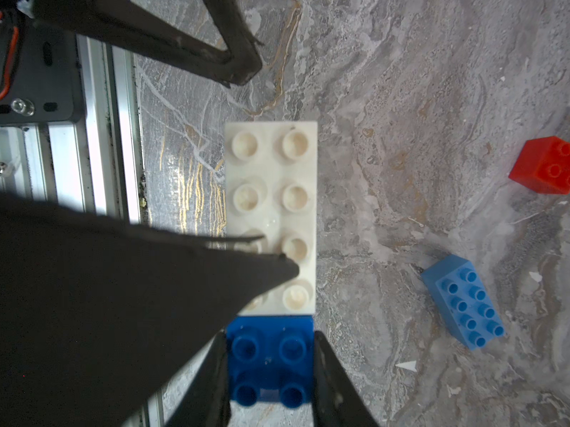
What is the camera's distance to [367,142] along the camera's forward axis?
199mm

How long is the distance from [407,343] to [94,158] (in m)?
0.303

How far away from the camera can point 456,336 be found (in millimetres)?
216

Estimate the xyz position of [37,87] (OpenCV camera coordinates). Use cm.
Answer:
(-18.3, -8.8, 16.6)

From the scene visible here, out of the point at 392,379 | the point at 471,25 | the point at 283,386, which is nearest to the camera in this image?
the point at 283,386

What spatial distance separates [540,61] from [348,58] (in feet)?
0.512

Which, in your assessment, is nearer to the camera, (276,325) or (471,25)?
(276,325)

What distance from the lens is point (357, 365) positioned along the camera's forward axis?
22.0 centimetres

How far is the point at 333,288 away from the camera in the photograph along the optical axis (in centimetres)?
21.0

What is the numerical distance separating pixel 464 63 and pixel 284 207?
8.27 inches

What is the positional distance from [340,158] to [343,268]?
0.086m

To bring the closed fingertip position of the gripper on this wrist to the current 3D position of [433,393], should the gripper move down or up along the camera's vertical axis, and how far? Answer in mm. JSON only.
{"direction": "down", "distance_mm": 105}

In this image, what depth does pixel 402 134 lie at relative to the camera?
0.657ft

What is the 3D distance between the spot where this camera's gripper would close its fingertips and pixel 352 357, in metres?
0.156

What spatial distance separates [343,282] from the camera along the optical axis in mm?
211

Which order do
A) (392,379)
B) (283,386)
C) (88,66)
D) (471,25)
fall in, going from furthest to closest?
1. (392,379)
2. (471,25)
3. (88,66)
4. (283,386)

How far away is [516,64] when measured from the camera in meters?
0.202

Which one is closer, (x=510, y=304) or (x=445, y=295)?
(x=445, y=295)

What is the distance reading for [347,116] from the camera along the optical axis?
195 millimetres

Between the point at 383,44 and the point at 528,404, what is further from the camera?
the point at 528,404

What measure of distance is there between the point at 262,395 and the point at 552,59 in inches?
12.08

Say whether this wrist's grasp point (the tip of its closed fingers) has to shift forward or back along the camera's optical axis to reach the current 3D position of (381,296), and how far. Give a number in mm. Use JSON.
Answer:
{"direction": "forward", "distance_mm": 119}

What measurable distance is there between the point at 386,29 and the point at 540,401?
34.0 centimetres

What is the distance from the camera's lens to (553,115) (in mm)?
209

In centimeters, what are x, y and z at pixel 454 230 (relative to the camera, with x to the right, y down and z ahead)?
(14.5, 1.4, 21.3)

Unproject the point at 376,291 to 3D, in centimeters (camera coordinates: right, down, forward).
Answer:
(7.9, 6.3, 21.4)

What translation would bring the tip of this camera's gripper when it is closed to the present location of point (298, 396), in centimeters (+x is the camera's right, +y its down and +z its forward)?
(0.9, 1.0, -1.2)
